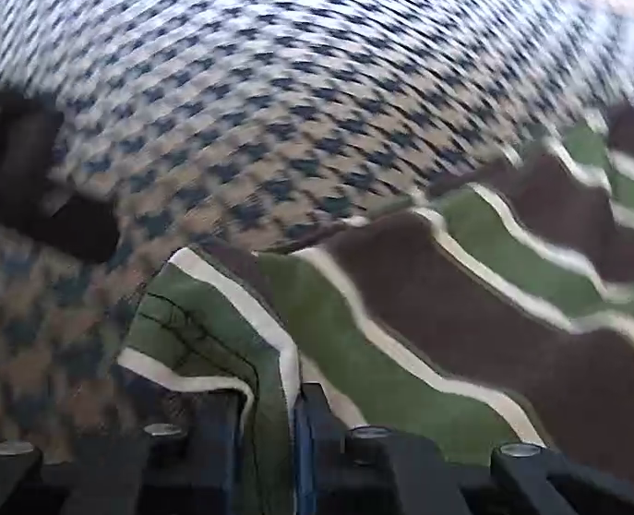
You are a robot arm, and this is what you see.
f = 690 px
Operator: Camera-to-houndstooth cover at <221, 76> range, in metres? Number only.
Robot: 0.345
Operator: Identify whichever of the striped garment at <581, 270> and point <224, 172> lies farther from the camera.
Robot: point <224, 172>
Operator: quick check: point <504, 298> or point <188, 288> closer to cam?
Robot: point <188, 288>
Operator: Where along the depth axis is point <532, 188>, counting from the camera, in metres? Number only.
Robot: 0.246
